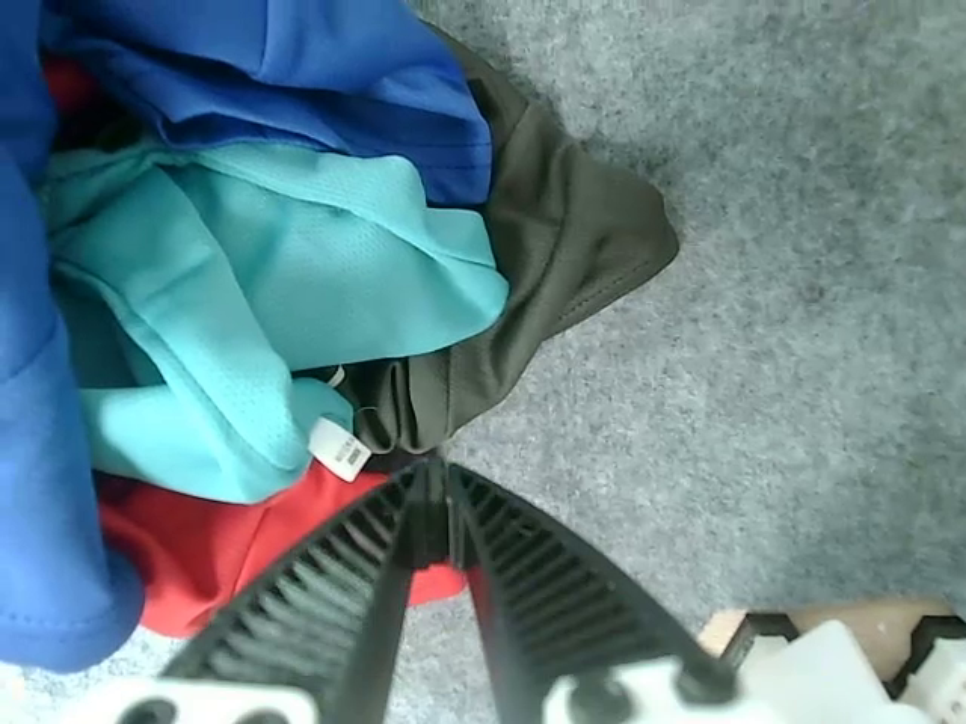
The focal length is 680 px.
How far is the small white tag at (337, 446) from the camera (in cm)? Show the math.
True span ≈ 1.0 cm
Opposite edges: (324, 467), (348, 432)
Span in pixels = √((348 - 324)² + (467 - 432)²) = 42 px
Depth = focal length · true span / span in pixels = 680 · 1.0 / 42 = 16.2 cm
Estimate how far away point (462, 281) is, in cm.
18.1
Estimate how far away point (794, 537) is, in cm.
22.7
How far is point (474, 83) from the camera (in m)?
0.209
